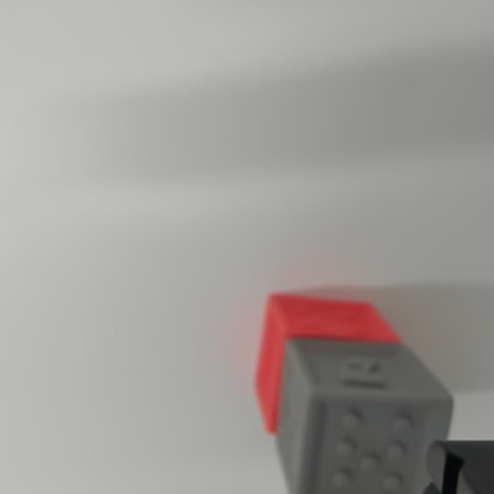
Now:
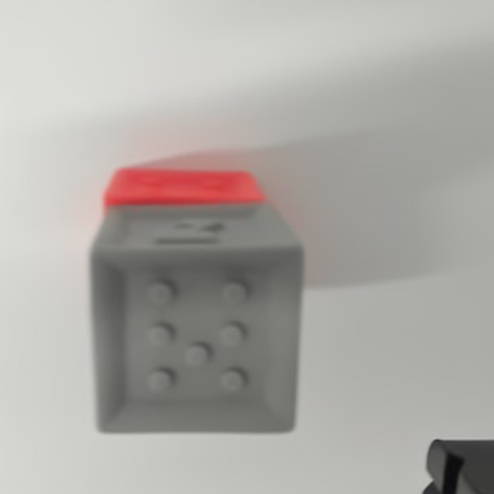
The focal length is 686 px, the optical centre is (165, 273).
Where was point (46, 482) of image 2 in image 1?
out of view
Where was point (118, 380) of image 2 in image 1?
[313, 477]
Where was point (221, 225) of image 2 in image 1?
[378, 364]
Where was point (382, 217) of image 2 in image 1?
[469, 343]
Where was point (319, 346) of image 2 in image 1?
hidden
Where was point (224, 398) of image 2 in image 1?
[384, 493]
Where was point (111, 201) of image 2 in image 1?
[289, 335]
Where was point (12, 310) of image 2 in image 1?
[175, 393]
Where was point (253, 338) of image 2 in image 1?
[409, 454]
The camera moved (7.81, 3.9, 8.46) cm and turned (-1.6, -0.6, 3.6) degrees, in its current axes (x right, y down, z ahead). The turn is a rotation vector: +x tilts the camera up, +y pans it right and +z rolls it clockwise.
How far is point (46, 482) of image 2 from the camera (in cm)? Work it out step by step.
Match in image 1: out of view, so can't triangulate
Depth by eye ≈ 31.6 cm
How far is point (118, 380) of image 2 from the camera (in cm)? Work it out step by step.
Match in image 1: (313, 477)
Lens distortion: small
Corrected for the turn = (313, 477) rotated by (1.6, 0.6, -3.6) degrees = (331, 447)
Disparity in x = 331 - 118 = 213 px
Pixels from centre = 331 - 165 = 166 px
Depth = (focal length * move right - pixels from centre * move ahead) / disparity = (686 * 7.81 - 166 * 8.46) / 213 = (5357.66 - 1404.36) / 213 = 3953.3 / 213 = 18.6 cm
